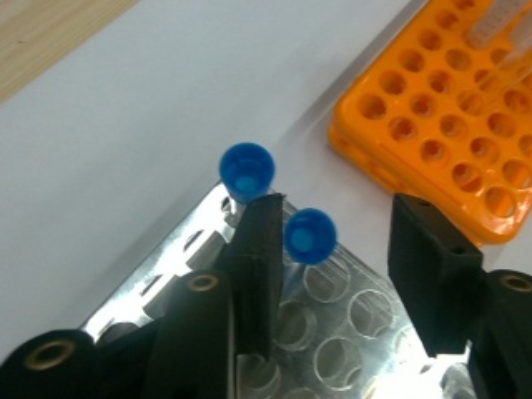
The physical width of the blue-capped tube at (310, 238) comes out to 1.3 cm.
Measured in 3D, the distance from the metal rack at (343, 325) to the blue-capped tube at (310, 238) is 7.3 cm.
